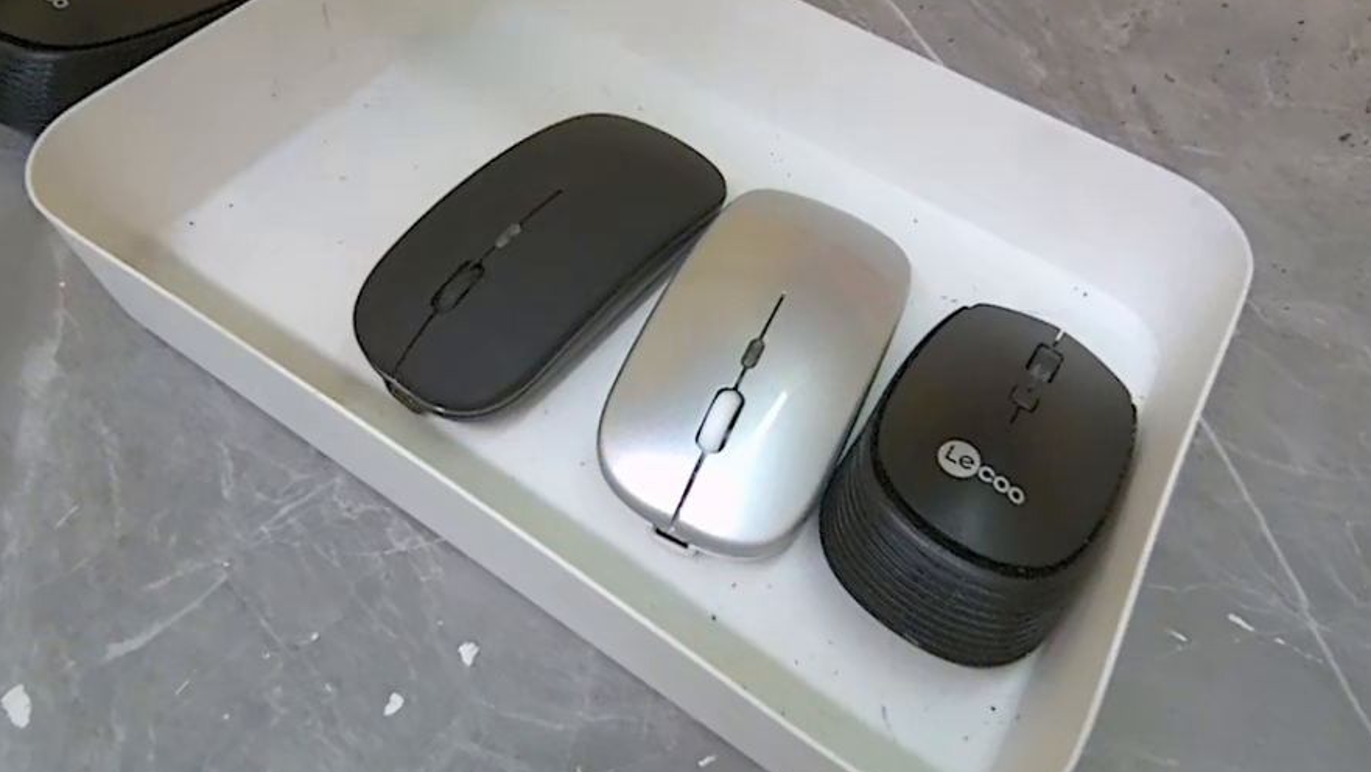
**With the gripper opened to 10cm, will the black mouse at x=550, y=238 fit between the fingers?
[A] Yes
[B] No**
A

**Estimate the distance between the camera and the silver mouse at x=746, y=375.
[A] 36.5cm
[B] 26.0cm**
B

